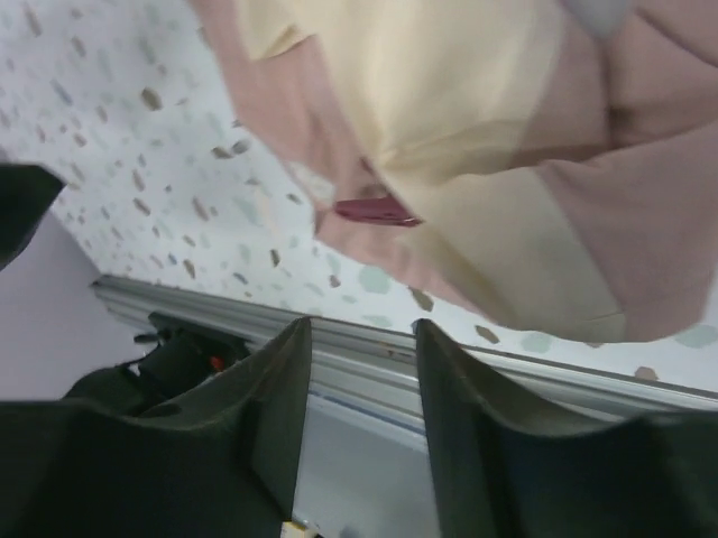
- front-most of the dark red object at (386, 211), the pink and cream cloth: The pink and cream cloth.
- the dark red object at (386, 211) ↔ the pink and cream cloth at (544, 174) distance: 6.6cm.
